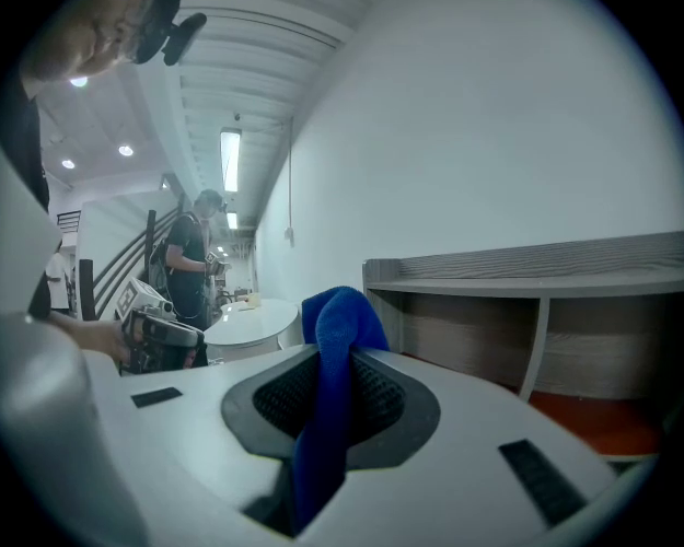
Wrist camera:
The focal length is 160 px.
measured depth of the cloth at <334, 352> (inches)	4
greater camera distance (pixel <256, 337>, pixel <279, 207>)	pixel <279, 207>
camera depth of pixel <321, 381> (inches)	4
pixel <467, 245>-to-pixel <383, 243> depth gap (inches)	8
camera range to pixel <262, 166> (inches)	79
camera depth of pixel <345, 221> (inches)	26
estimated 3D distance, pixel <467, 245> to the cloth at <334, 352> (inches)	13
